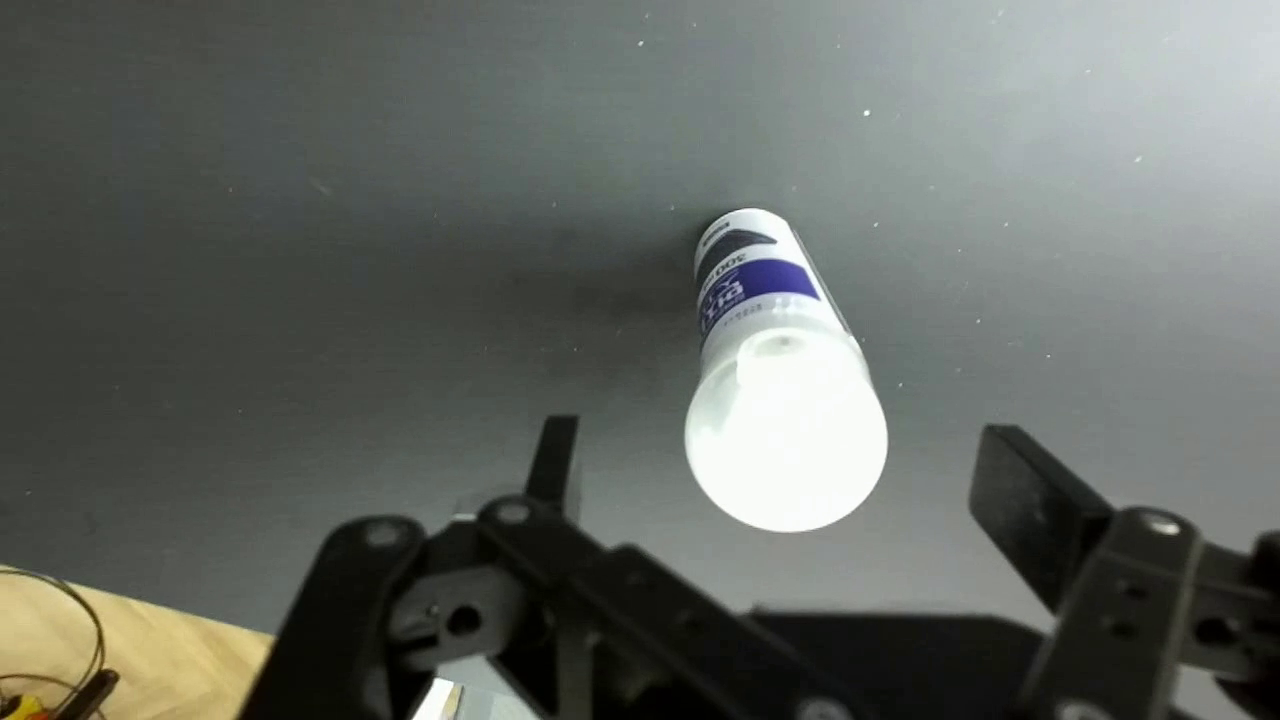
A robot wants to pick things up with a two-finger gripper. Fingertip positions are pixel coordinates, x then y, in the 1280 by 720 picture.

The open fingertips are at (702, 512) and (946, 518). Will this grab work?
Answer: No

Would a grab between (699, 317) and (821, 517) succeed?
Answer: Yes

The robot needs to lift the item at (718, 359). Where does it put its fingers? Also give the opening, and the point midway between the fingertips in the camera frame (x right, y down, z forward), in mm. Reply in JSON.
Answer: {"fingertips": [[649, 437], [904, 436]], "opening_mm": 85, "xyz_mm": [44, 25, 245]}

